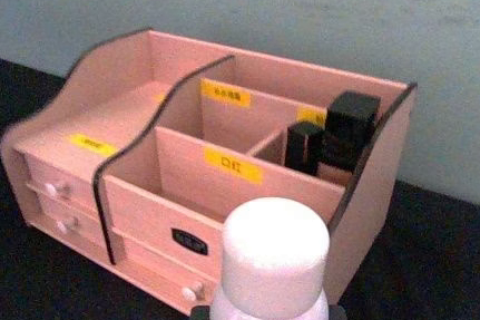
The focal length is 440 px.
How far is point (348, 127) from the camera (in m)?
0.272
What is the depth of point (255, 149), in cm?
32.5
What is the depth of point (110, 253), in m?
0.347
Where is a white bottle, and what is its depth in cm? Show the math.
Location: (270, 309)
Edge pixels: (211, 307), (326, 308)
Span in pixels = sqrt((326 - 211)^2 + (308 - 307)^2) = 115 px
Physical span: about 3.8 cm
Distance from the camera = focal length * physical span / span in pixels = 440 * 3.8 / 115 = 14.5 cm
